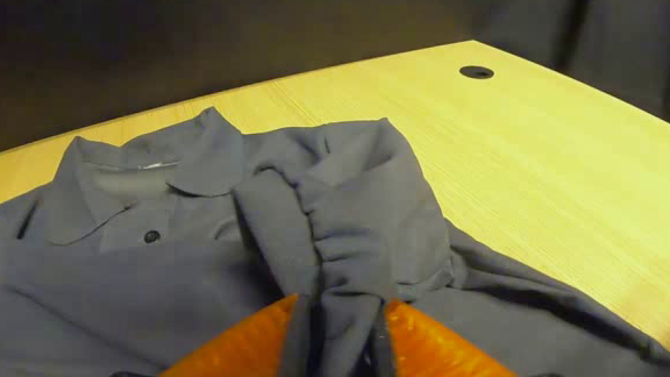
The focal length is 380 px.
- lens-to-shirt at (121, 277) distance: 23.3 centimetres.
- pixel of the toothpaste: No toothpaste in view.
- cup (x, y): No cup visible.
